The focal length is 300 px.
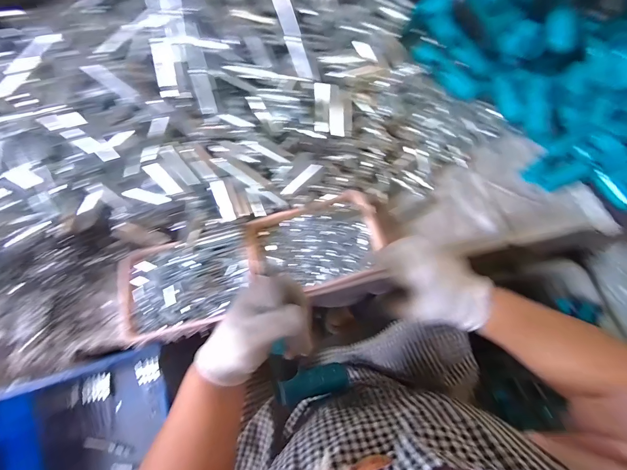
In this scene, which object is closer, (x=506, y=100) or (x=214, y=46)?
(x=214, y=46)

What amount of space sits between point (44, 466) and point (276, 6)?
1.080 m

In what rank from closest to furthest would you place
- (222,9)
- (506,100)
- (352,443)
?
(352,443), (222,9), (506,100)

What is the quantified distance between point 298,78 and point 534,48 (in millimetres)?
376

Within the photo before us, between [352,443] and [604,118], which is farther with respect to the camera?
[604,118]

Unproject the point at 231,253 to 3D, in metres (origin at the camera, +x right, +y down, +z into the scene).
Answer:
(-0.132, 0.029, 0.481)

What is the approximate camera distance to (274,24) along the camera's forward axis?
1.469ft

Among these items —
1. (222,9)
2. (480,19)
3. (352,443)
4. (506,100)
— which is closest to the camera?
(352,443)

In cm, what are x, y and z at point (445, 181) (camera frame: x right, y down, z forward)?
(23.5, -9.6, 53.2)

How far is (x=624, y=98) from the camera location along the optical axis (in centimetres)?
50.0

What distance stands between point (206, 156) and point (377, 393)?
429 mm

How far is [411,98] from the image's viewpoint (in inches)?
20.58

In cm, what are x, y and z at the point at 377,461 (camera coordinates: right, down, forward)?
(5.5, 19.3, 25.5)

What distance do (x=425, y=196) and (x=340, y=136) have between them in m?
0.182

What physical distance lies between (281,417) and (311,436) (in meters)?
0.238

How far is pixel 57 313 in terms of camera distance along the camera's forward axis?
0.487 meters

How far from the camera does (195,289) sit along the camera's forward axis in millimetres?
460

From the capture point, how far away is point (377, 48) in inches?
19.71

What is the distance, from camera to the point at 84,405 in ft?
2.378

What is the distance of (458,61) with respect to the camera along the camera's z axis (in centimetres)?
51.7

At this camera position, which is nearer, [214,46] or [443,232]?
[214,46]

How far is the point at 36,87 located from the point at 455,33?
652mm

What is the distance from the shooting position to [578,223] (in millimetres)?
495
